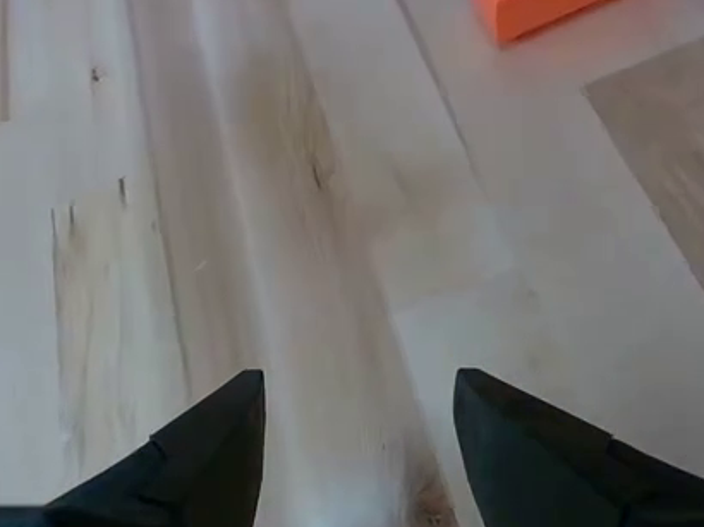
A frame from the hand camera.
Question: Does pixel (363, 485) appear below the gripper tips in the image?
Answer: yes

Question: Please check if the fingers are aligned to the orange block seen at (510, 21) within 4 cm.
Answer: no

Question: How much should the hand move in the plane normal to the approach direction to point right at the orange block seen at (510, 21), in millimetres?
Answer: 63 right / 83 up

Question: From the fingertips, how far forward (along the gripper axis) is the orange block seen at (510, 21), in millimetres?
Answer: 127

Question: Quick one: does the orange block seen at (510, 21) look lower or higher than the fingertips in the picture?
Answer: higher

